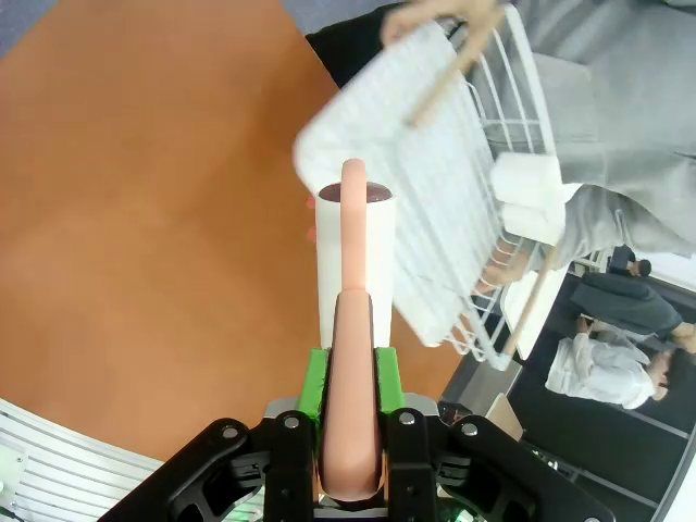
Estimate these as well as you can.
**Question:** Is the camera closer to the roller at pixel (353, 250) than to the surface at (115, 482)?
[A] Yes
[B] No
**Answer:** [A] Yes

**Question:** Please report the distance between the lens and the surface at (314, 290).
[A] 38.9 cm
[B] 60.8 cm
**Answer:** [B] 60.8 cm

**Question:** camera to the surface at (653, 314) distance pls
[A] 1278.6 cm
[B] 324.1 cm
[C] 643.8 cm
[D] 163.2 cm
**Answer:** [D] 163.2 cm

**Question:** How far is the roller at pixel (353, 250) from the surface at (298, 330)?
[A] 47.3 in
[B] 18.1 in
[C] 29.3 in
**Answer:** [B] 18.1 in

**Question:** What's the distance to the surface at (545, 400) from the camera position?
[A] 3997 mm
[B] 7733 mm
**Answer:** [A] 3997 mm

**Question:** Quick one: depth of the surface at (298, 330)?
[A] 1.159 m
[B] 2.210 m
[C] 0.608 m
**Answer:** [C] 0.608 m

